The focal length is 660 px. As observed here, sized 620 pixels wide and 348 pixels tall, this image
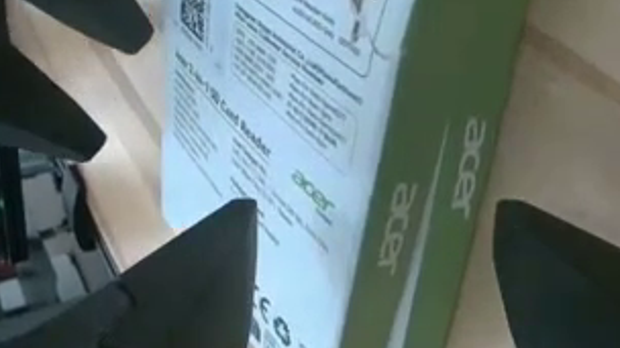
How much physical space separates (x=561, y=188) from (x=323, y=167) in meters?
0.042

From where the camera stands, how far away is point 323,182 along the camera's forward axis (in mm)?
122

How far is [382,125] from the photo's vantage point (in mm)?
107

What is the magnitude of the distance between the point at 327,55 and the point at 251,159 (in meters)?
0.037

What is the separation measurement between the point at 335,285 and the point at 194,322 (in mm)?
59

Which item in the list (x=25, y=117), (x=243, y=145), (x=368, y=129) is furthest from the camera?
(x=25, y=117)

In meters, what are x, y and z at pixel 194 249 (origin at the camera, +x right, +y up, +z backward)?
(-0.015, -0.009, -0.086)

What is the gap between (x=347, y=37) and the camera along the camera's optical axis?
107 mm

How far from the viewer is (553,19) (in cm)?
10.8

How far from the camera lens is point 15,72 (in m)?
0.205

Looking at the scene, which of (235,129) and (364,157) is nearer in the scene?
(364,157)

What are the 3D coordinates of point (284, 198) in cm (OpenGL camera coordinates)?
(-0.5, -0.5, -13.4)

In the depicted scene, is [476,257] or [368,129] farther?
[476,257]

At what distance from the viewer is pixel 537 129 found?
117 millimetres

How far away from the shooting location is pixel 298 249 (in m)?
0.134

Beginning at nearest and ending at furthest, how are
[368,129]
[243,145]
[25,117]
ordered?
[368,129] < [243,145] < [25,117]

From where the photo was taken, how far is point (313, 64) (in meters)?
0.116

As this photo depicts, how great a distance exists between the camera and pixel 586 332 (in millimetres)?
80

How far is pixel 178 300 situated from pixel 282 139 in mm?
62

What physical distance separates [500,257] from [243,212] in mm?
41

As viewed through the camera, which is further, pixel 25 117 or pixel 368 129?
pixel 25 117

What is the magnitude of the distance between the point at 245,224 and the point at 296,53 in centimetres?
3.7

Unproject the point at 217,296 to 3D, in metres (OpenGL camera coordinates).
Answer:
(-0.011, -0.015, -0.082)
